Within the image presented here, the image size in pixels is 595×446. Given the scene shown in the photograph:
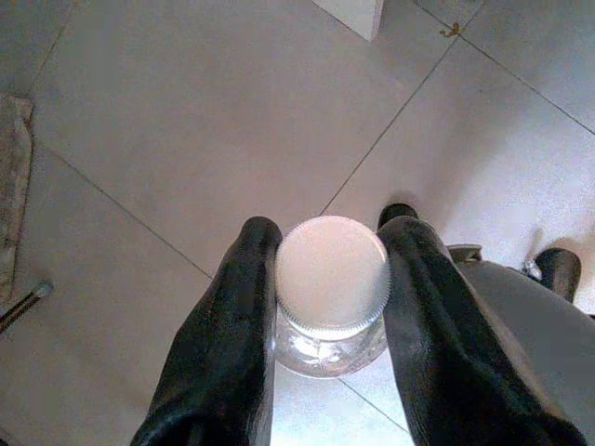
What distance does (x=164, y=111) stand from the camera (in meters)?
0.683

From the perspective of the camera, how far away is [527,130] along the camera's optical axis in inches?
23.40

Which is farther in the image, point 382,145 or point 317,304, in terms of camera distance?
point 382,145

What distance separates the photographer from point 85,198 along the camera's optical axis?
73.4 centimetres

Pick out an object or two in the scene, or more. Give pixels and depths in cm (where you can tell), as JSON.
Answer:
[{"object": "pale tiled floor", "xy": [185, 139], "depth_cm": 68.2}, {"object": "clear glass jar", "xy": [332, 295]}]

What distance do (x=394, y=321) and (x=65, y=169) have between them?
0.814 m

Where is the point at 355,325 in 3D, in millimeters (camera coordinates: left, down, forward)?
(-12, 22, 82)

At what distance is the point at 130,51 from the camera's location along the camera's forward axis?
0.684 metres

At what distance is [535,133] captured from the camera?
593mm

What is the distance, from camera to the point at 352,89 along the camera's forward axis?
0.623 metres

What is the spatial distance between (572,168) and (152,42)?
0.736 metres

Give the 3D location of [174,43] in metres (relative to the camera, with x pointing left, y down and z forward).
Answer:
(0.222, -0.317, 0.666)

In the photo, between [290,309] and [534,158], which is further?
[534,158]

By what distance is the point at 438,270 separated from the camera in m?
0.076

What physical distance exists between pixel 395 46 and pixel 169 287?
59.2 cm

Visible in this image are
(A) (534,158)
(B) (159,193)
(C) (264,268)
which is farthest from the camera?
(B) (159,193)

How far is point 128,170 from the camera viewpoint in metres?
0.711

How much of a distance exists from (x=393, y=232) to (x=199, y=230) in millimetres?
640
